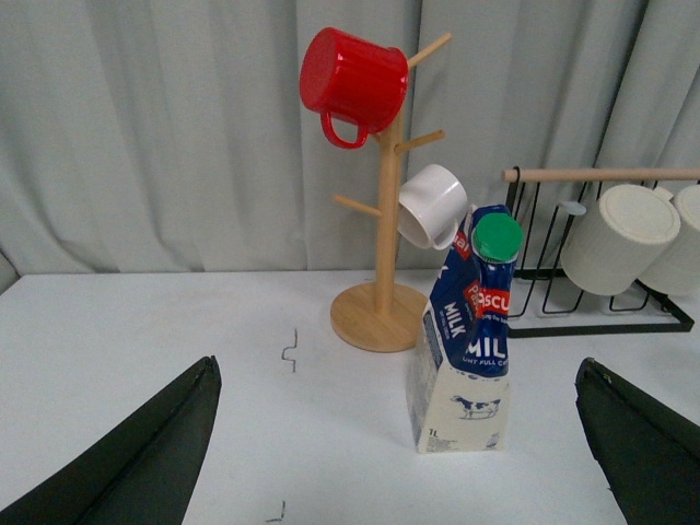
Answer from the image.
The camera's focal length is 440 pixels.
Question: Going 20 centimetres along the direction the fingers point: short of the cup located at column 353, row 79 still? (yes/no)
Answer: Yes

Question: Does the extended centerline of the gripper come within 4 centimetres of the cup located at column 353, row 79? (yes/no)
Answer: Yes

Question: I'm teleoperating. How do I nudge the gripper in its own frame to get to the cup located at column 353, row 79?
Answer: 0.5 centimetres to the left, 2.9 centimetres up, 28.3 centimetres forward

